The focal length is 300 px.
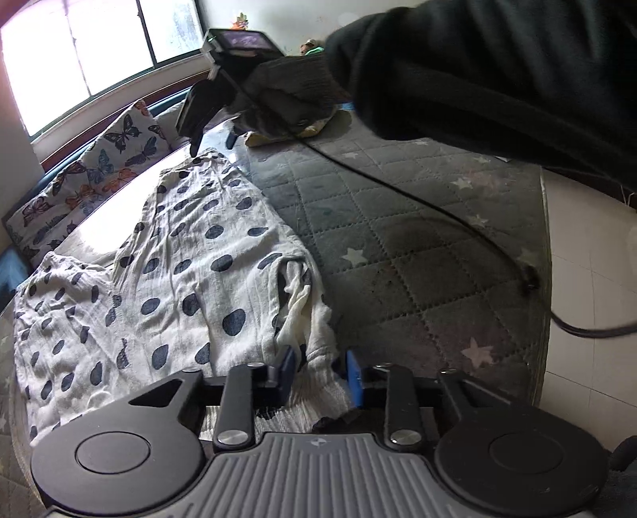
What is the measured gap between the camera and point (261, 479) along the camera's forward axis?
4.6 centimetres

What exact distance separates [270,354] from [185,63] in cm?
308.7

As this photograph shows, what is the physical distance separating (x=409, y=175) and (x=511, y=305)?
0.625 feet

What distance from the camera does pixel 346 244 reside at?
240 millimetres

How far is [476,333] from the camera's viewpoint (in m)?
0.164

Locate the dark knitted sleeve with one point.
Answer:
(498,68)

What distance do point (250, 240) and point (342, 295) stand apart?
109 mm

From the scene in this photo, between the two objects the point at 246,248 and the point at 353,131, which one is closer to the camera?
the point at 246,248

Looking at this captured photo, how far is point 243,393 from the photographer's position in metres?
0.083

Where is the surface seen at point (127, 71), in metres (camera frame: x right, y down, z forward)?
(-1.723, -1.873, 1.689)

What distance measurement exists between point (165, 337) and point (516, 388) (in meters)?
0.243

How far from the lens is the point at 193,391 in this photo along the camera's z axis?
82 millimetres

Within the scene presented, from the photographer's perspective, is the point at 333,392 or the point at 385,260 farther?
the point at 385,260

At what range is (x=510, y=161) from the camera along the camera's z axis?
304mm

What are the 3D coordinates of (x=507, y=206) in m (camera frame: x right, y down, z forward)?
(0.185, -0.075, 0.243)

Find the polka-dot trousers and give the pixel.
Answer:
[187, 275]

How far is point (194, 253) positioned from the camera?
0.276m

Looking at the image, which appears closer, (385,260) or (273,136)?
(385,260)

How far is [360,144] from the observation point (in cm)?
38.3

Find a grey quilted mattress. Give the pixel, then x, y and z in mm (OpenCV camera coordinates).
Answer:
(418, 239), at (80, -34, 230)
